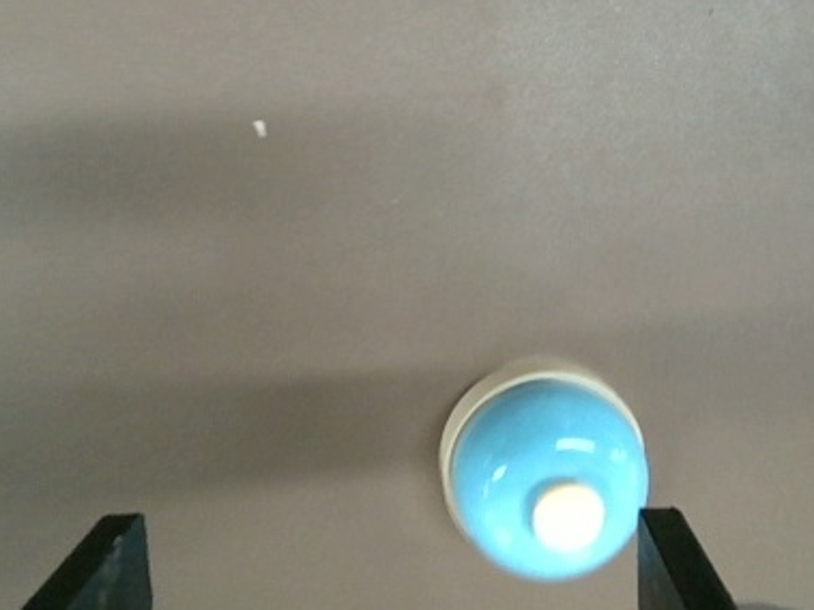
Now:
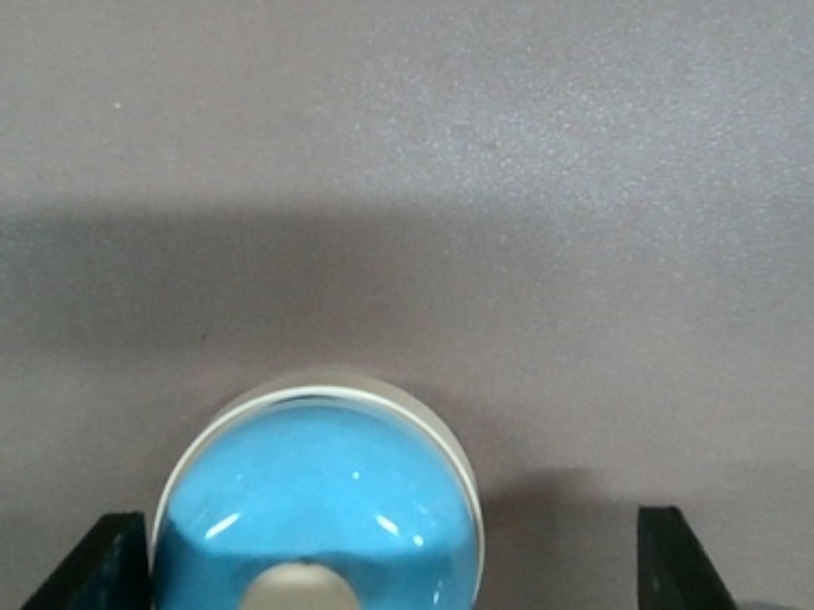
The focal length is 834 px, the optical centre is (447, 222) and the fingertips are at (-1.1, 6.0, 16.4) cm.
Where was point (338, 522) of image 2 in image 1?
[578, 457]
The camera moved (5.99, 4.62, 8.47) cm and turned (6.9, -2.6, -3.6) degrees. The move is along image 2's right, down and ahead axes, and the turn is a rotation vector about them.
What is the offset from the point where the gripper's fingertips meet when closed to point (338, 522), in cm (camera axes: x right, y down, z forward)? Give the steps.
In image 1: (578, 457)
Lens distortion: small
Without the rotation = (578, 457) rotated by (-6.9, 2.6, 3.6) degrees = (605, 582)
Parallax in x = 605 - 338 = 267 px
Pixels from centre = 605 - 447 = 158 px
Depth = (focal length * move right - pixels from centre * move ahead) / parallax = (834 * 5.99 - 158 * 8.47) / 267 = (4995.66 - 1338.26) / 267 = 3657.4 / 267 = 13.7 cm
Right of the camera = (x - centre x) * depth / focal length = (338 - 447) * 13.7 / 834 = -1.8 cm
Down from the camera = (y - centre y) * depth / focal length = (522 - 222) * 13.7 / 834 = 4.9 cm
From the fingertips = (right, down, depth) - fingertips = (-1.8, 4.9, 13.7) - (-1.1, 6.0, 16.4) = (-0.7, -1.1, -2.7) cm
Between the fingers? maybe
